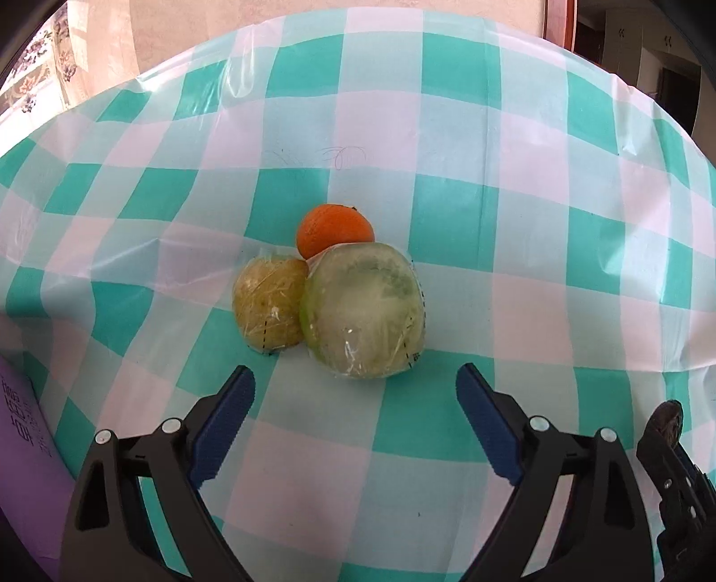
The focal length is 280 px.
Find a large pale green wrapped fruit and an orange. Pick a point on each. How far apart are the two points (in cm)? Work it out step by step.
Large pale green wrapped fruit: at (365, 311), depth ≈ 11.4 cm
Orange: at (334, 229), depth ≈ 13.6 cm
Offset across the image ≈ 4.2 cm
Depth offset = 13.6 - 11.4 = 2.2 cm
Distance = sqrt(offset across the image^2 + depth offset^2) = sqrt(4.2^2 + 2.2^2) = 4.7 cm
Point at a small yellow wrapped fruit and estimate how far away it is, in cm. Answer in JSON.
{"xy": [269, 309], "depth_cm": 13.2}
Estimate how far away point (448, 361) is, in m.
0.134
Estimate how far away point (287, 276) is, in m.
0.137
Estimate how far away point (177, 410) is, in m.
0.119
